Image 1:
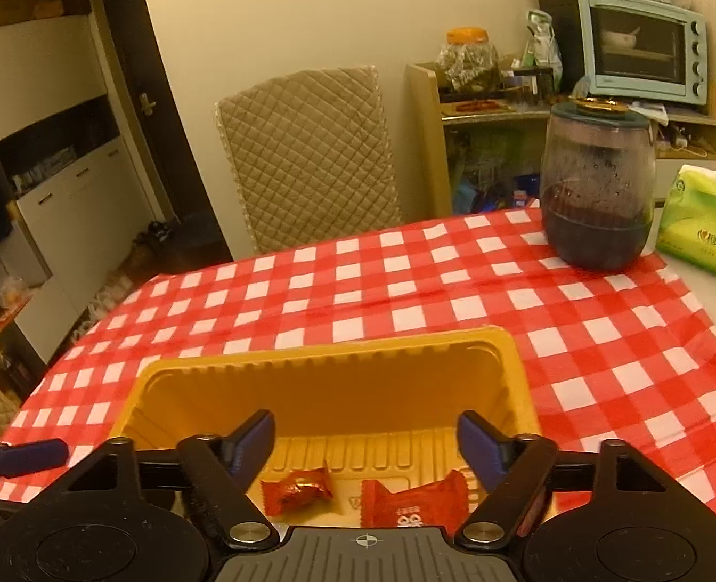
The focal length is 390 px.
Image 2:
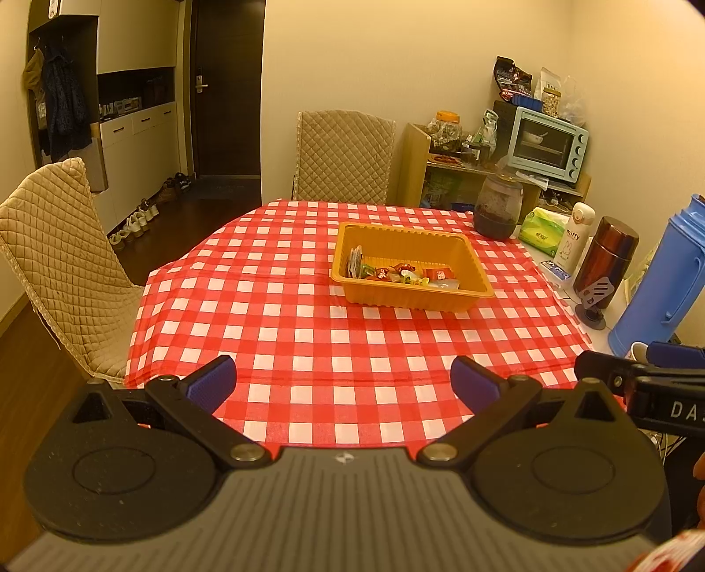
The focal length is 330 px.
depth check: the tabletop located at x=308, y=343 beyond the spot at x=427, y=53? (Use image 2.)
no
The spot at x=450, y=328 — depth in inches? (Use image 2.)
20.8
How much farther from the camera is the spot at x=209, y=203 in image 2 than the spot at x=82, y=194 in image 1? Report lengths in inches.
26.5
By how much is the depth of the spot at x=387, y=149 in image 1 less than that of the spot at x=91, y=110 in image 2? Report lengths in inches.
20.3
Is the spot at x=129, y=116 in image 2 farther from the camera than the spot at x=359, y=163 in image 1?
yes
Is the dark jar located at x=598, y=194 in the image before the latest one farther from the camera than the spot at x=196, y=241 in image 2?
no
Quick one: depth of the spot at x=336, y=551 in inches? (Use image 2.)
1.4
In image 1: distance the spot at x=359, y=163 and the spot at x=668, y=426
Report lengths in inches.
37.0
